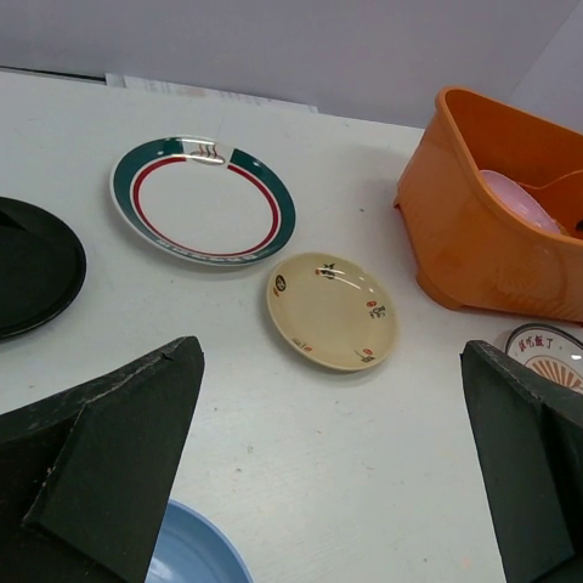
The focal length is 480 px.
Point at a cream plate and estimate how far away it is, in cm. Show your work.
Position in the image: (329, 309)
Edges: (279, 265), (385, 358)
Size in the image = √((385 - 279)² + (358 - 265)²) = 141 px
Physical size ≈ 15.2 cm
Depth = focal length · physical size / size in the image = 480 · 15.2 / 141 = 51.7 cm
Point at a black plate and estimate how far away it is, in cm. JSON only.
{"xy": [24, 255], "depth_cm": 40.8}
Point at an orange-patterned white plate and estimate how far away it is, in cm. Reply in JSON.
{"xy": [541, 346], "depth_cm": 63.5}
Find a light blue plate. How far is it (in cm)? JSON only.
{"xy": [192, 553], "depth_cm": 32.7}
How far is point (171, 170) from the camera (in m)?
0.55
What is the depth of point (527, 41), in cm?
86.8
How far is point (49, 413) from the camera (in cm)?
8.6
